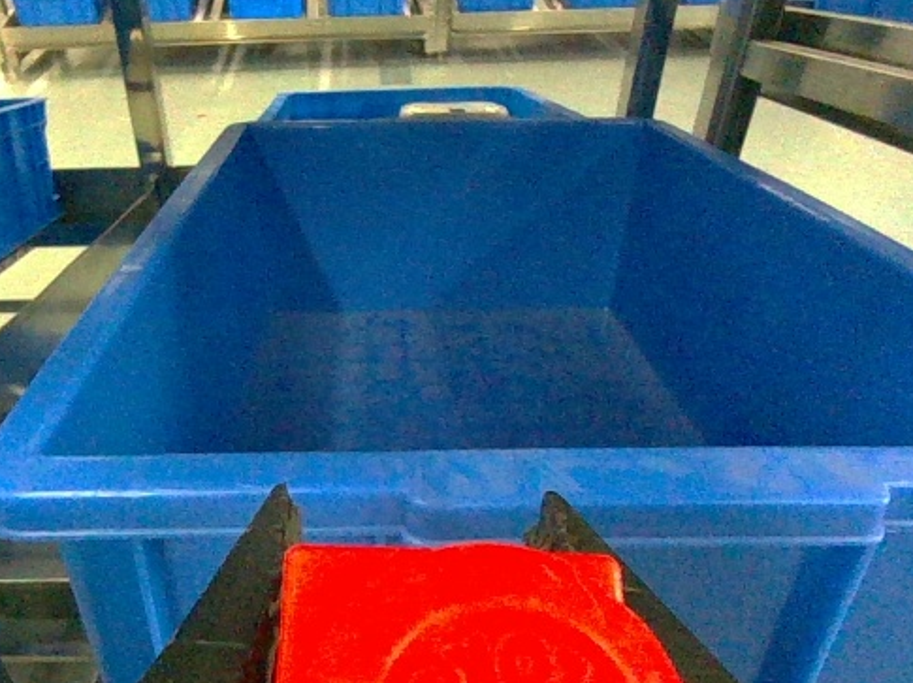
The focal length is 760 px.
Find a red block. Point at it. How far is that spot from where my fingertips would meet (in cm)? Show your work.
Where the fingertips would meet: at (413, 512), depth ~ 10.1 cm
Red block: at (473, 667), depth ~ 6.1 cm
Forward = object depth - fingertip depth = 6.1 - 10.1 = -4.0 cm
Right of the fingertips ~ 0.1 cm
Down from the fingertips ~ 0.4 cm
Total distance = sqrt(forward**2 + right**2 + down**2) = sqrt((-4.0)**2 + 0.1**2 + 0.4**2) = 4.0 cm
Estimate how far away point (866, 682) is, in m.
0.233
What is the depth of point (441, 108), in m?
0.929
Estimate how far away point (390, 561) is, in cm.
7.2
